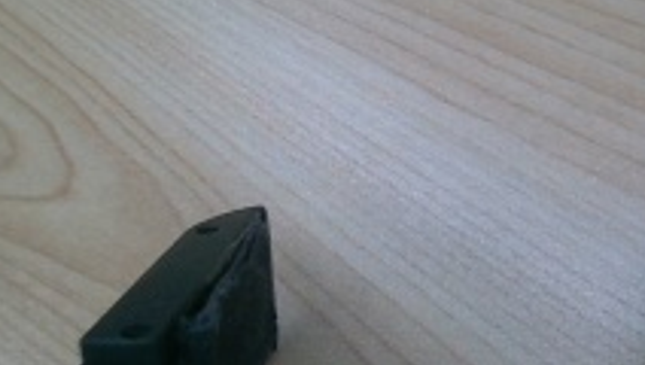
How far from the camera would you say the spot at pixel x=241, y=205 is, in cm? A rough figure will do. Spell it out. Answer: thirteen centimetres
How far from the camera would you say the spot at pixel x=400, y=95 is, in cm? A rough figure will do. Spell it out. Answer: thirteen centimetres
How far from the camera would you say the spot at pixel x=123, y=217 is, in cm? A rough figure will do. Spell it out. Answer: thirteen centimetres
How far from the camera would you say the spot at pixel x=226, y=16 is, in cm? A rough figure will do. Spell it out. Answer: fifteen centimetres
How far from the camera would you say the spot at pixel x=177, y=357 is, in cm? A rough figure will do. Spell it out. Answer: seven centimetres
How far from the camera would you say the spot at pixel x=463, y=314 is, in cm? A rough figure will do. Spell it out. Answer: eleven centimetres
